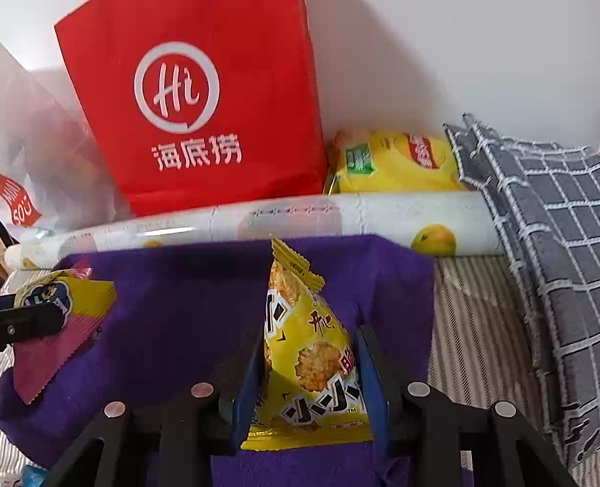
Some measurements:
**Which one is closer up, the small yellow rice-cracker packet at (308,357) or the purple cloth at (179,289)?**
The small yellow rice-cracker packet

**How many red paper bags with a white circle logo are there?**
There is one red paper bag with a white circle logo.

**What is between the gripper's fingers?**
A yellow triangular snack pack.

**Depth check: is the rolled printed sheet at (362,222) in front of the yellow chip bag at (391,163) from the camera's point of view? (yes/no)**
Yes

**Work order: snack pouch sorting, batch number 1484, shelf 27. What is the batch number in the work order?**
Batch number 1484.

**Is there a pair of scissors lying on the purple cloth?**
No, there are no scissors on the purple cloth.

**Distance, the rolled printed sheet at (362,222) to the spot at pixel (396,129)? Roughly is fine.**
~17 centimetres

